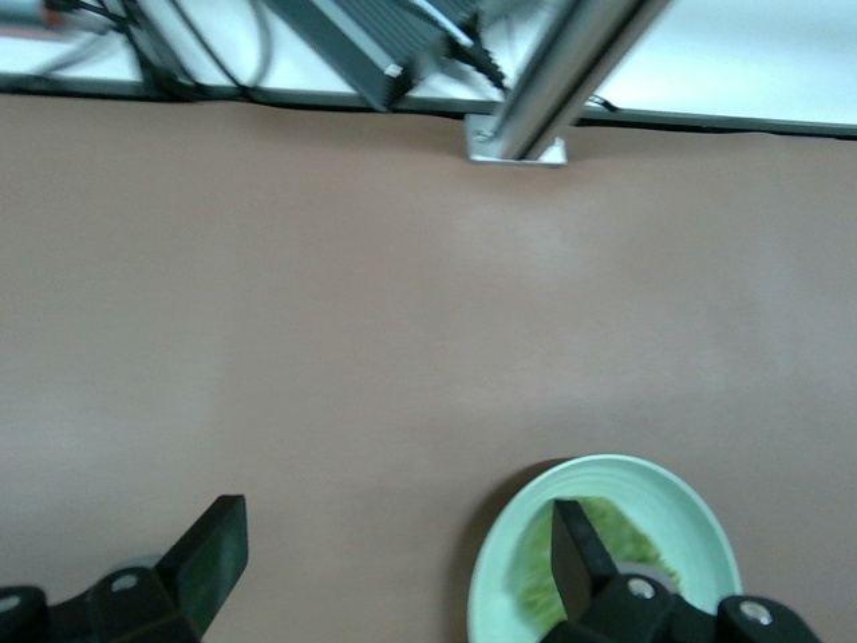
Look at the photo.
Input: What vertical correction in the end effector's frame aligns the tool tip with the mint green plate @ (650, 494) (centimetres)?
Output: Down by 7.5 cm.
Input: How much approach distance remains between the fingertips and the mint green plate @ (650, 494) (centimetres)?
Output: About 19.9 cm.
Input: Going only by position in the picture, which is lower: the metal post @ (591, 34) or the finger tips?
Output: The finger tips.
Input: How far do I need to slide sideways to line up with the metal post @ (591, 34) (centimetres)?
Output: Right by 10.1 cm.
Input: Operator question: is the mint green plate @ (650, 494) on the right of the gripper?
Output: Yes.
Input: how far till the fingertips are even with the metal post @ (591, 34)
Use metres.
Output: About 0.152 m.
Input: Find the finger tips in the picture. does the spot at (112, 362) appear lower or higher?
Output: Higher.
